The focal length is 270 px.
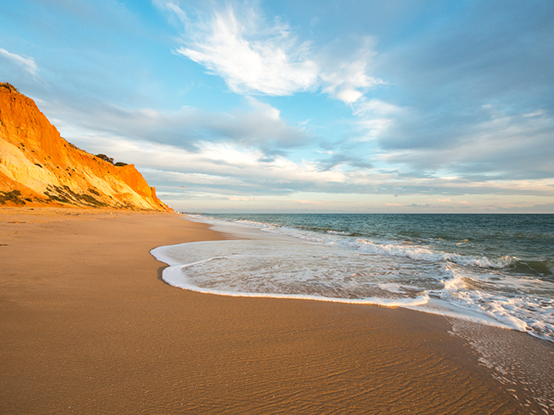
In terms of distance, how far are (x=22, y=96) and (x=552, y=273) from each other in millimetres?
44368

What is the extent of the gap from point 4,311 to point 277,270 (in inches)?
175

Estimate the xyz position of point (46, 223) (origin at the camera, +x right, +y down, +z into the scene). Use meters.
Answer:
(-9.51, 0.68, 10.58)

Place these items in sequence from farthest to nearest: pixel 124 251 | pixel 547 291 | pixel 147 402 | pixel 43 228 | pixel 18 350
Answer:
pixel 43 228, pixel 124 251, pixel 547 291, pixel 18 350, pixel 147 402

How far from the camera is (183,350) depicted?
2243 millimetres

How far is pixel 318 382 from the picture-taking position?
1.96 m

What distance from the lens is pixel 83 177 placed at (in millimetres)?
34222

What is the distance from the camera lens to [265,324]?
9.82ft

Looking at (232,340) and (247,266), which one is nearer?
(232,340)

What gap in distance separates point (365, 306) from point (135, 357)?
305 centimetres

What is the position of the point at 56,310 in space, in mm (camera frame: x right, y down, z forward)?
(-2483, 1160, 2892)

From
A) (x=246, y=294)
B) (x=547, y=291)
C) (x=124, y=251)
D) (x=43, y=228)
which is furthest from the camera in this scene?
(x=43, y=228)

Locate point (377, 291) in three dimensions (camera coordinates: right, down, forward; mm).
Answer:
(1770, 1500, 4799)

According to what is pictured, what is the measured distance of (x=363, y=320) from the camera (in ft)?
11.0

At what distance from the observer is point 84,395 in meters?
1.59

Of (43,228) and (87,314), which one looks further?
(43,228)

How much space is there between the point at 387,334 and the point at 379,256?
7.05 m

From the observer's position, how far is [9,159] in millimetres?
21444

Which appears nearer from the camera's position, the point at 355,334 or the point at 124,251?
the point at 355,334

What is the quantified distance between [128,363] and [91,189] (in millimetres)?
39168

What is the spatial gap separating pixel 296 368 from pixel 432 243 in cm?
1515

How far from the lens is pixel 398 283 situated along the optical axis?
5553 millimetres

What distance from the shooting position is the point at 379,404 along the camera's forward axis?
1.80m
